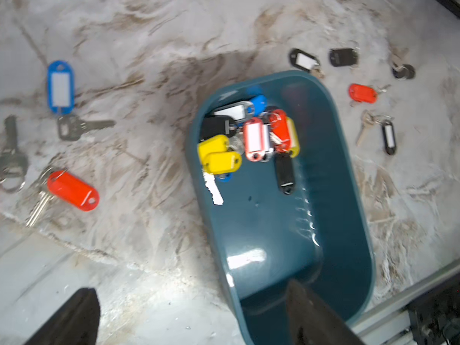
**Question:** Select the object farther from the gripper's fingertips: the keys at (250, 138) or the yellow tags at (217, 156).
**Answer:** keys

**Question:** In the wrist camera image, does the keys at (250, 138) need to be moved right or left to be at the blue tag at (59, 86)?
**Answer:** left

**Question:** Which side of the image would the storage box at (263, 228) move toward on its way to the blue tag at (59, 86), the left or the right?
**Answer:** left

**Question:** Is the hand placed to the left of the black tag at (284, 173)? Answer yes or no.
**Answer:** yes

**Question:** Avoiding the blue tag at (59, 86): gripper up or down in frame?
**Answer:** down

